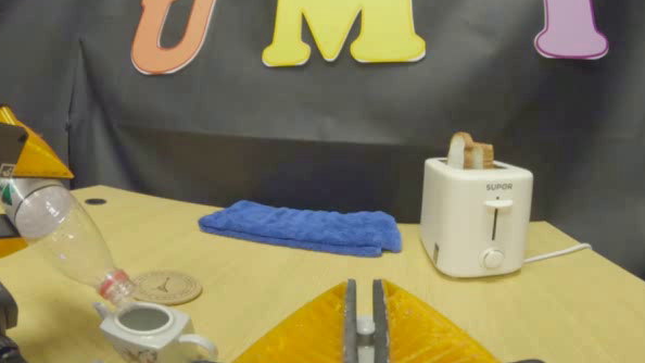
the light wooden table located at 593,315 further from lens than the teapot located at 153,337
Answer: Yes.
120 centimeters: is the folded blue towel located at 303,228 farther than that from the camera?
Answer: No.
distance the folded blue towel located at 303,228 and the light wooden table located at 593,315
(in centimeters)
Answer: 49.2 centimeters.
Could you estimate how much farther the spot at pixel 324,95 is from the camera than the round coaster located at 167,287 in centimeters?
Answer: 30.0 centimeters.
